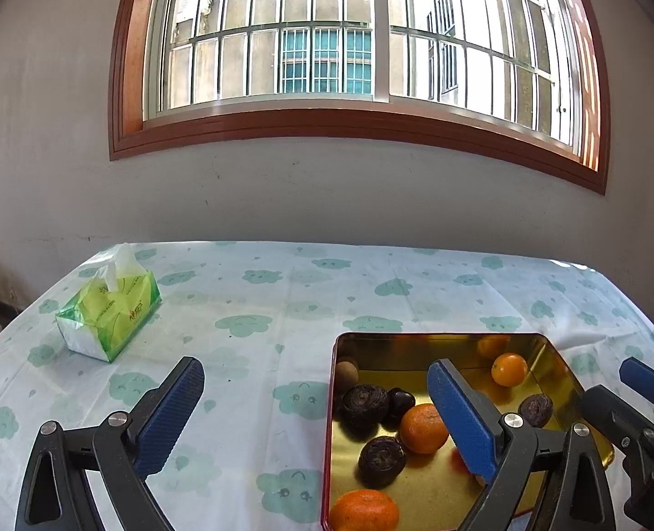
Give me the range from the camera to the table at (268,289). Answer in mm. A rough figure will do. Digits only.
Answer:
404
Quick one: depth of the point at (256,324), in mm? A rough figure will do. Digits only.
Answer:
328
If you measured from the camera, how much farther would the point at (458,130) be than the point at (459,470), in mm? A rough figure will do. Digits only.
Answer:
393
